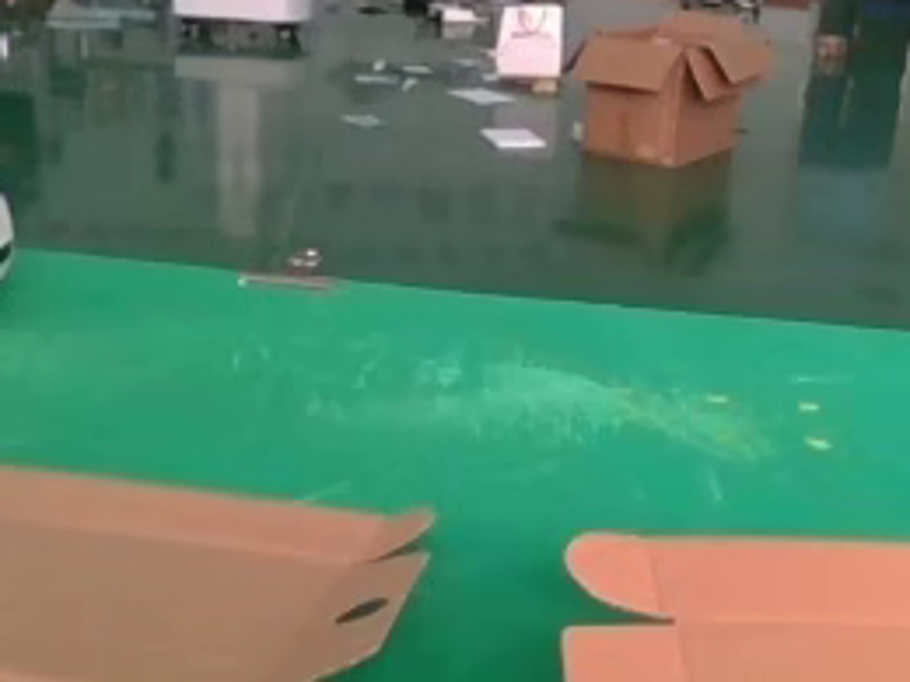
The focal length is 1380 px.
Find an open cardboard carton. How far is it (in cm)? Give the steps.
Position in the image: (666, 92)
Endpoints: (582, 89), (750, 89)
Size in pixels = 750 - 582 = 168 px
Physical size ≈ 51.8 cm
Distance from the camera = focal length × physical size / size in pixels = 1380 × 51.8 / 168 = 425.5 cm
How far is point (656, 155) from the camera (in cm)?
417.5
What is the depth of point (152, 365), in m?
0.87
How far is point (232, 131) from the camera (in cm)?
445.2
